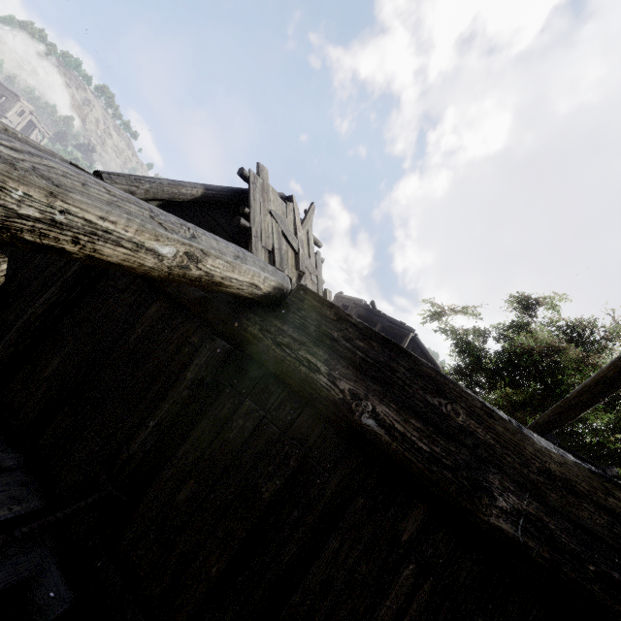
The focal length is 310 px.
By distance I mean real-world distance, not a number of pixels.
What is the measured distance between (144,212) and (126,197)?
0.34 ft

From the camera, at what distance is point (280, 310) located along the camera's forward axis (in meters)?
2.96

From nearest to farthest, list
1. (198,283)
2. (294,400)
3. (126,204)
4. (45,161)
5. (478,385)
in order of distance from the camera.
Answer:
(45,161)
(126,204)
(198,283)
(294,400)
(478,385)

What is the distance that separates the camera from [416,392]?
2.48 metres

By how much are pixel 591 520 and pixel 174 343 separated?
3516mm

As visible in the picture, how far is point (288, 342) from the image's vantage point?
2742 millimetres

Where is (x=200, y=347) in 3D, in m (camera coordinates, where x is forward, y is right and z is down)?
(3.07, -1.09, 0.37)

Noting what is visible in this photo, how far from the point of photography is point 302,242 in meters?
9.15

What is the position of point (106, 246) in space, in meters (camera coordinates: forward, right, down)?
(1.50, -0.99, -0.31)

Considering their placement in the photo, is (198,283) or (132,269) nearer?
(132,269)

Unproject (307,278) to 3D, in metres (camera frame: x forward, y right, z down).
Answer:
(8.80, -0.10, -0.89)

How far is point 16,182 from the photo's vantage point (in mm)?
1137

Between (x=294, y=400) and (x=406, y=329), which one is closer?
(x=294, y=400)

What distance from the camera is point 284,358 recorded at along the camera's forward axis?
2689mm

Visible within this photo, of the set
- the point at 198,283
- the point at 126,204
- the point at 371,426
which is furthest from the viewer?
the point at 371,426

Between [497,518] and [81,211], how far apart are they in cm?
290

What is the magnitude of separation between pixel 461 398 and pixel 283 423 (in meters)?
1.45

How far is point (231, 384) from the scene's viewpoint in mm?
2865

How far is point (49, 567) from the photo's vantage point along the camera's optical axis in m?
2.51

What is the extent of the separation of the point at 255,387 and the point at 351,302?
23.3 metres

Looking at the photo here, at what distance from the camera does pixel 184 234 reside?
190 cm

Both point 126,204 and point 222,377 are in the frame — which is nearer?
point 126,204

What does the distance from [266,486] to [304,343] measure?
1168mm
